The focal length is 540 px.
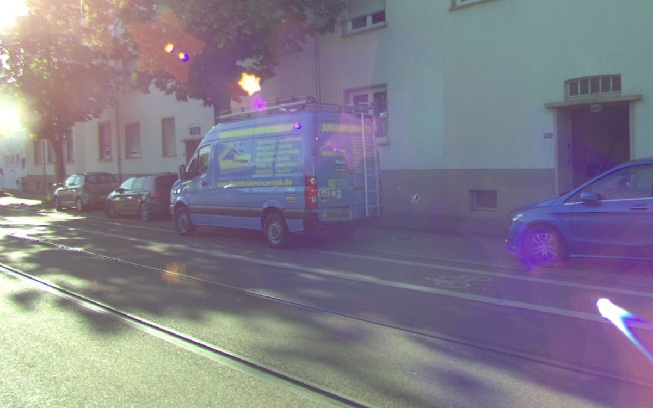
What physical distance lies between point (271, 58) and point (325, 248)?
693 cm

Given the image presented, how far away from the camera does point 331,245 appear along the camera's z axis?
35.4 feet

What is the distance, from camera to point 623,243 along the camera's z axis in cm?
699

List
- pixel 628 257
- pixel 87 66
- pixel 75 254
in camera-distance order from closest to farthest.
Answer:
1. pixel 628 257
2. pixel 75 254
3. pixel 87 66

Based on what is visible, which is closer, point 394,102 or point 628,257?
point 628,257

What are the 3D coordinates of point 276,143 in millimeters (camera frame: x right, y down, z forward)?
(-943, -1122, 10453)

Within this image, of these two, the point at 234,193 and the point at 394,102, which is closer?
the point at 234,193

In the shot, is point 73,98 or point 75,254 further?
point 73,98

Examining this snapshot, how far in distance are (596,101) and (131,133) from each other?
2255cm

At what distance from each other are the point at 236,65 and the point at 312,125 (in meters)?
5.57

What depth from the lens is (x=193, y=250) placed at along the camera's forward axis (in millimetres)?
10336

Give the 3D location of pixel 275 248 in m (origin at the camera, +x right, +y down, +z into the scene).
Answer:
(-0.93, 0.81, 10.34)

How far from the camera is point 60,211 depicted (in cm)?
2302

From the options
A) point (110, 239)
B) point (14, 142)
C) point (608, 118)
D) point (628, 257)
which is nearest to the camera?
point (628, 257)

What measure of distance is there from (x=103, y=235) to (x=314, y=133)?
6.43 metres

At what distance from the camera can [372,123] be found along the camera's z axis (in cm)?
1074

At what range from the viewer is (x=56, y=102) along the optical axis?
25205 millimetres

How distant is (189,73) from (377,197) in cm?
740

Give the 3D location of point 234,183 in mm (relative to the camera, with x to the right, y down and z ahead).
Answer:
(-1878, -434, 11456)

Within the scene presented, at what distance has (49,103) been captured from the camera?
2638 centimetres

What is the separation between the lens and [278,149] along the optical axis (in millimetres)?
10355

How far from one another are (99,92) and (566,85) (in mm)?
21952

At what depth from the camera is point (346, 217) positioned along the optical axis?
10187 millimetres
